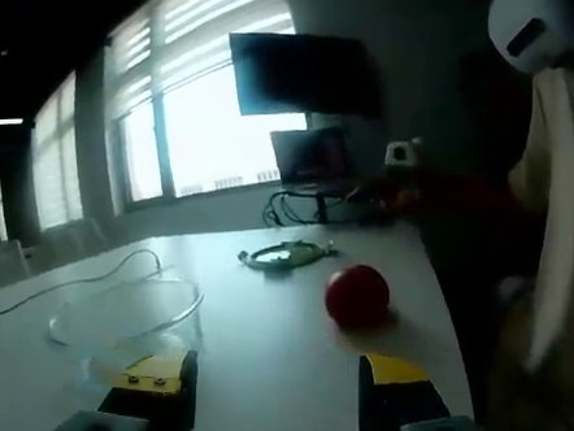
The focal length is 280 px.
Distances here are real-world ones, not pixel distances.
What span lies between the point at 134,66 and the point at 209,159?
1180 mm

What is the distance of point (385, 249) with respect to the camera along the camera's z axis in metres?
0.52

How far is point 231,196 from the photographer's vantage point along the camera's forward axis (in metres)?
1.66

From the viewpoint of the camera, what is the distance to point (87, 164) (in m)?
2.09

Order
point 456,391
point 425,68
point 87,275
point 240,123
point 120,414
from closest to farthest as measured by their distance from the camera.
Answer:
point 120,414
point 456,391
point 87,275
point 425,68
point 240,123

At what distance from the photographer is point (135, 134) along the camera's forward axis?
75.87 inches

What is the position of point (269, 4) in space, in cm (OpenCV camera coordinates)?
(-7.9, -132.1, 133.9)

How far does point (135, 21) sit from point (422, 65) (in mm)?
2346

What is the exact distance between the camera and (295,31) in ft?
4.20

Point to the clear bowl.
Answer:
(125, 317)

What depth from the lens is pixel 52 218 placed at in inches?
105.12

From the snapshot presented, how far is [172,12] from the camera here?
5.231 feet

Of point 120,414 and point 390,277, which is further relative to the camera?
point 390,277

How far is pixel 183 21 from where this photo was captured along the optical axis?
5.146 ft

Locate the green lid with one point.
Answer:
(286, 253)

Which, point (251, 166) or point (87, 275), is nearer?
point (87, 275)

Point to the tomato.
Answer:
[359,295]

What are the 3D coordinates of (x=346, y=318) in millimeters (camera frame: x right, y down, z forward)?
(59, 100, 252)

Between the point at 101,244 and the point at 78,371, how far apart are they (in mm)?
1320

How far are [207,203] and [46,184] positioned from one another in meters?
2.92
